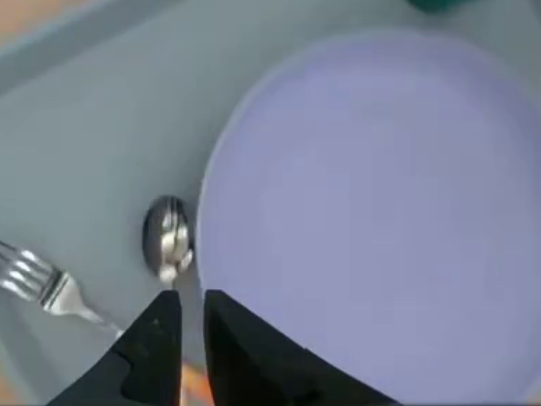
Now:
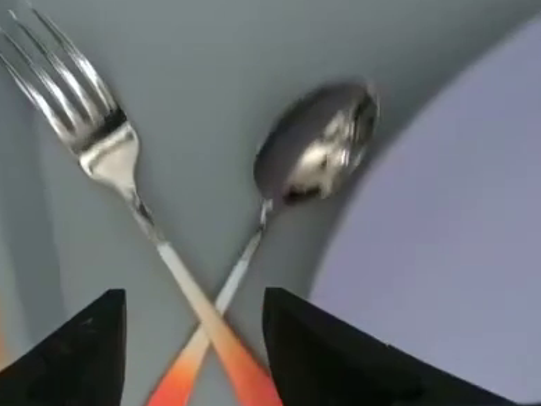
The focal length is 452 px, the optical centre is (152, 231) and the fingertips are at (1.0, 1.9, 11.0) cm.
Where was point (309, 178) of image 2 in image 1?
[173, 254]
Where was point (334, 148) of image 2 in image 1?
[175, 231]
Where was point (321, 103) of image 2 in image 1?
[153, 210]
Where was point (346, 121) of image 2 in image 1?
[172, 213]
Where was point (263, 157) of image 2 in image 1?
[145, 249]
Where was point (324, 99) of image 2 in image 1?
[154, 208]
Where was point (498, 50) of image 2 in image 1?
[213, 147]
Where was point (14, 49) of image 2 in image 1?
out of view
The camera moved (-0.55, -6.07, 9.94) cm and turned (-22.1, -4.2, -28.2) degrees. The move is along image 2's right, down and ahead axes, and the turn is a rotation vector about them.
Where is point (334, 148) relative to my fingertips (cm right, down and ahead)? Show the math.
Match in image 1: (175, 231)
Lens distortion: small
With the camera's turn undone = (175, 231) rotated by (22.1, 4.2, 28.2) degrees = (252, 75)
Parallax in x = 252 − 334 = -82 px
Pixels from centre = 252 − 152 = 100 px
Depth = (focal length × move right − pixels from centre × move ahead) ÷ parallax = (452 × (-0.55) − 100 × 9.94) ÷ (-82) = (-248.6 − 994) ÷ (-82) = -1242.6 ÷ (-82) = 15.2 cm
Right of the camera = (x − centre x) × depth ÷ focal length = (334 − 152) × 15.2 ÷ 452 = 6.1 cm
Down from the camera = (y − centre y) × depth ÷ focal length = (148 − 231) × 15.2 ÷ 452 = -2.8 cm
From the fingertips = (right, down, depth) − fingertips = (6.1, -2.8, 15.2) − (1.0, 1.9, 11.0) = (5.1, -4.7, 4.2) cm
If I closed now, would that point be between the fingertips? no
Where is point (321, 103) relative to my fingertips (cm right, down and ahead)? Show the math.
Match in image 1: (153, 210)
Lens distortion: small
With the camera's turn undone = (153, 210) rotated by (22.1, 4.2, 28.2) degrees = (243, 42)
Parallax in x = 243 − 321 = -78 px
Pixels from centre = 243 − 152 = 91 px
Depth = (focal length × move right − pixels from centre × move ahead) ÷ parallax = (452 × (-0.55) − 91 × 9.94) ÷ (-78) = (-248.6 − 904.54) ÷ (-78) = -1153.14 ÷ (-78) = 14.8 cm
Right of the camera = (x − centre x) × depth ÷ focal length = (321 − 152) × 14.8 ÷ 452 = 5.5 cm
Down from the camera = (y − centre y) × depth ÷ focal length = (103 − 231) × 14.8 ÷ 452 = -4.2 cm
From the fingertips = (right, down, depth) − fingertips = (5.5, -4.2, 14.8) − (1.0, 1.9, 11.0) = (4.5, -6.1, 3.8) cm
If I closed now, would that point be between the fingertips? no
